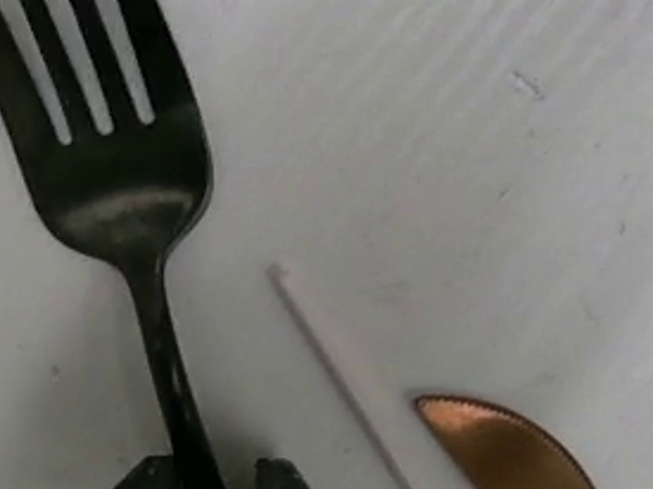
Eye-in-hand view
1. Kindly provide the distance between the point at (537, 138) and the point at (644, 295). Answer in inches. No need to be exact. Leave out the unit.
1
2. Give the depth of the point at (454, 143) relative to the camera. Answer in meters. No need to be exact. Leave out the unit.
0.14
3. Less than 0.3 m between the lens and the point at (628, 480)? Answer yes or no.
Yes
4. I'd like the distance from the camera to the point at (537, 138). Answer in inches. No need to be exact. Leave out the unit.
5
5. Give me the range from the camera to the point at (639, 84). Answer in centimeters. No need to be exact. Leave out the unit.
13
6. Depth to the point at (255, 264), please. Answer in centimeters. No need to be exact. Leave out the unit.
14
